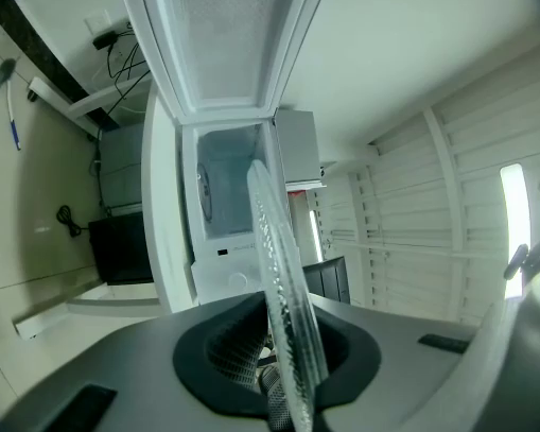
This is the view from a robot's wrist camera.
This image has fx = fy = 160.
### Measure the straight-line distance from pixel [263, 308] to pixel [246, 315]. Use m.
It comes to 0.017 meters.

### Measure the straight-line distance from pixel [237, 179] to pixel [223, 187]. Use m.
It comes to 0.062 meters.

### Measure the straight-line distance from pixel [187, 324] to pixel [239, 242]. Use m.
It comes to 0.307 meters.

### Estimate how far from the lens pixel [187, 324] is. Use m.
Approximately 0.064 meters.

### farther from camera: pixel [263, 308] than pixel [223, 187]?
no

### Give me the range from the camera to pixel [239, 242]. Use m.
Maybe 0.369 meters.

### pixel [246, 315] or pixel [237, 179] nearer to camera
Closer: pixel [246, 315]

